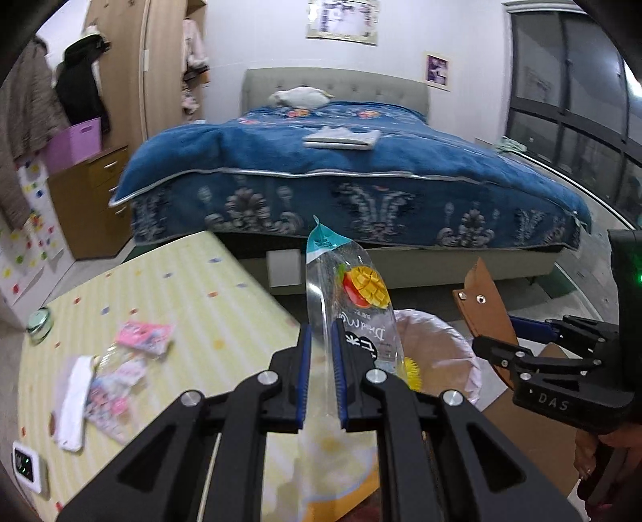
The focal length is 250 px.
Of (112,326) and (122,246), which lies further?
(122,246)

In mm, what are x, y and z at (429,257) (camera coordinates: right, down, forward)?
(330, -41, 697)

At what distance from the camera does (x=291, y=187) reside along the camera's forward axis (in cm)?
48.9

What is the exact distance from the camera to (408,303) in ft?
2.92

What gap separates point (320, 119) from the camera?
1.59 metres

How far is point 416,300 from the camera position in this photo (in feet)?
2.99

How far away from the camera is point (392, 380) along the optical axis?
7.3 centimetres

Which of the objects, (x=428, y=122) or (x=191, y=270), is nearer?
(x=191, y=270)

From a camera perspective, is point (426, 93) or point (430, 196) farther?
point (426, 93)

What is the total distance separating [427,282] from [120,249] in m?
1.58

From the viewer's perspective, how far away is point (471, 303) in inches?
7.14

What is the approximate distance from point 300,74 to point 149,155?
2126mm

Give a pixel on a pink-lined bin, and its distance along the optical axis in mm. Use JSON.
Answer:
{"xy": [437, 349], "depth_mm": 486}

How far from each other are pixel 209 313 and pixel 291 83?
2345 millimetres

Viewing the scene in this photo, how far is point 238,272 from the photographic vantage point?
14.36 inches

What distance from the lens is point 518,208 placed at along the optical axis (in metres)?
0.57

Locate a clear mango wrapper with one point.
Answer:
[353,305]

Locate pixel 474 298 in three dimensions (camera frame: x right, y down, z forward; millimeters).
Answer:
(133, 24, 183)

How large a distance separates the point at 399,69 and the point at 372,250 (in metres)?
2.50
